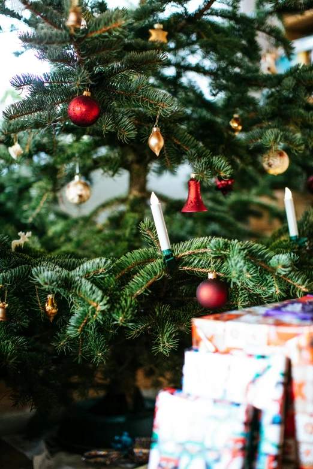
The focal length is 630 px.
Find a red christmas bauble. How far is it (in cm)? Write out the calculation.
Location: (84, 110)
Endpoints: (83, 126), (84, 91)
Span in the image = √((84 - 83)² + (126 - 91)²) = 35 px
Real span ≈ 6.2 cm
Depth = focal length · real span / span in the image = 630 · 6.2 / 35 = 111.6 cm
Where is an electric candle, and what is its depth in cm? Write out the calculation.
Location: (161, 229)
Endpoints: (152, 192), (170, 265)
Span in the image = √((170 - 152)² + (265 - 192)²) = 75 px
Real span ≈ 13.1 cm
Depth = focal length · real span / span in the image = 630 · 13.1 / 75 = 110.0 cm
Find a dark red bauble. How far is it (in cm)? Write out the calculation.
Location: (212, 293)
Endpoints: (196, 295), (228, 292)
Span in the image = √((228 - 196)² + (295 - 292)²) = 32 px
Real span ≈ 5.4 cm
Depth = focal length · real span / span in the image = 630 · 5.4 / 32 = 106.3 cm
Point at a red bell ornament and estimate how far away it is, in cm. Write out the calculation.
Location: (193, 197)
Endpoints: (193, 173), (193, 211)
Span in the image = 211 - 173 = 38 px
Real span ≈ 7.7 cm
Depth = focal length · real span / span in the image = 630 · 7.7 / 38 = 127.7 cm
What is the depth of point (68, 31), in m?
1.02
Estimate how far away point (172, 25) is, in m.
1.39
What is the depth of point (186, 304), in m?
1.17
